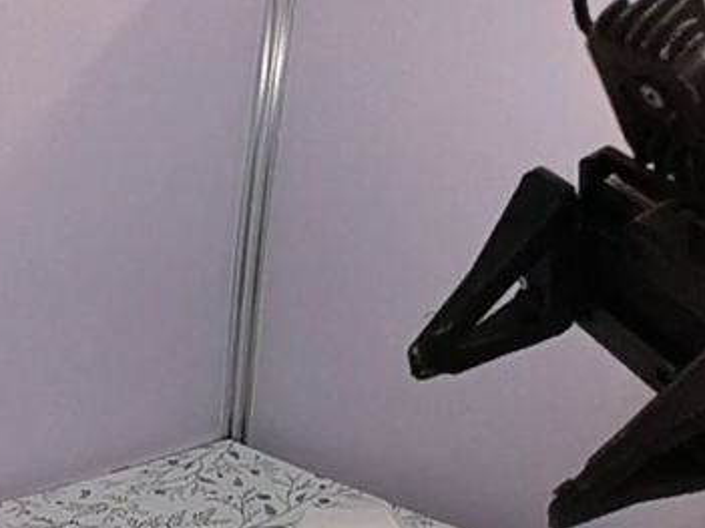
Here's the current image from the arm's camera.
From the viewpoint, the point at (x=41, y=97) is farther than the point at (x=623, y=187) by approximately 463 mm.
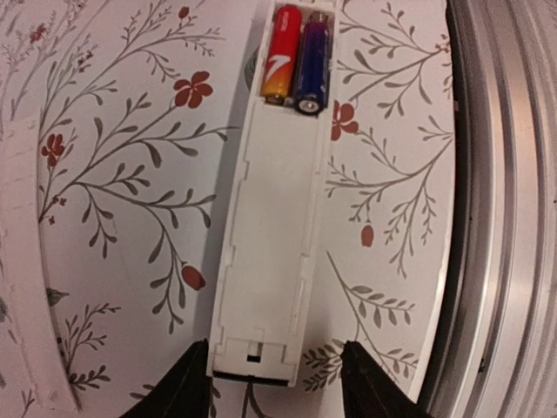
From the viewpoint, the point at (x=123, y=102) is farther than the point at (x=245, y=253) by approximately 29 mm.
